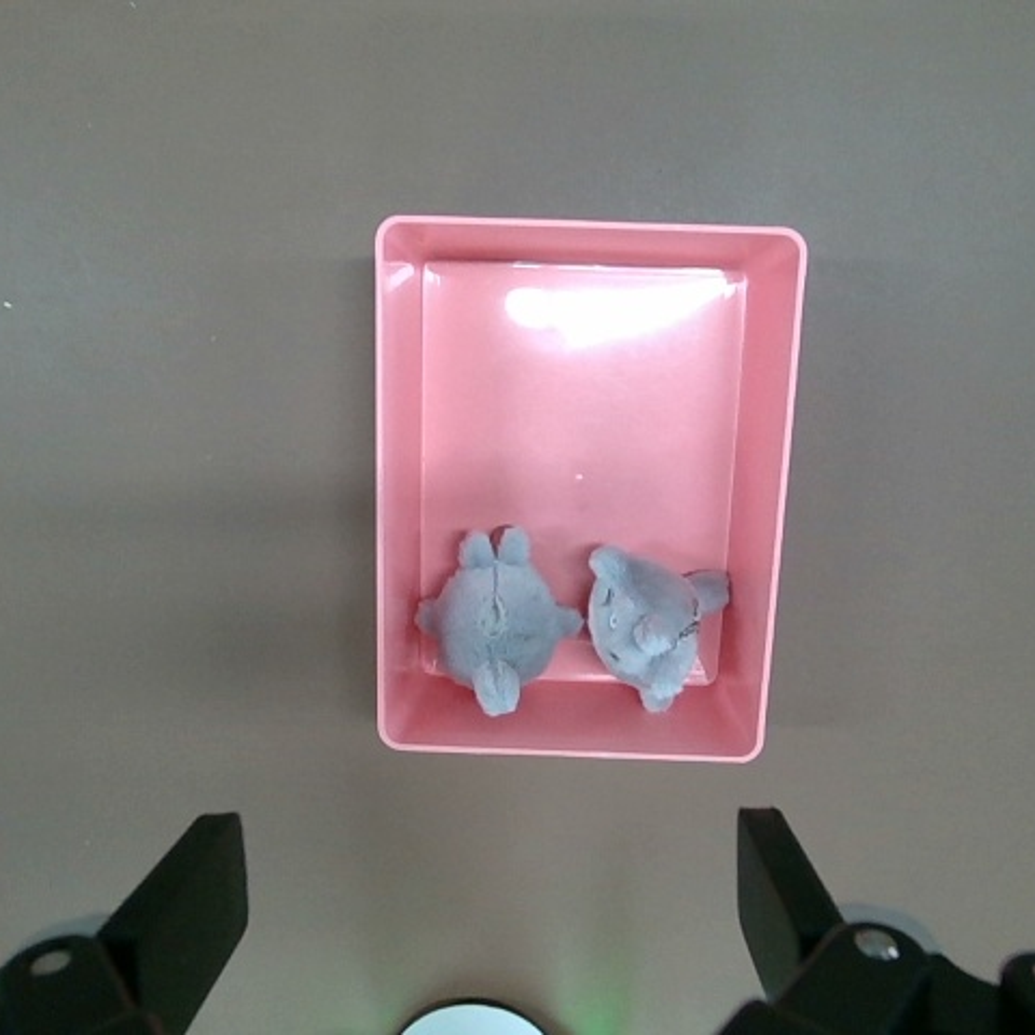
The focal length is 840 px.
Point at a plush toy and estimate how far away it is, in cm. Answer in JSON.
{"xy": [494, 619], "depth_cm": 53.6}
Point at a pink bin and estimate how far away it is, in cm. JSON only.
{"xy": [587, 378], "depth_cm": 57.3}
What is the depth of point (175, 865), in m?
0.129
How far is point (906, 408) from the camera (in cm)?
57.2
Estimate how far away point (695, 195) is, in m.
0.547
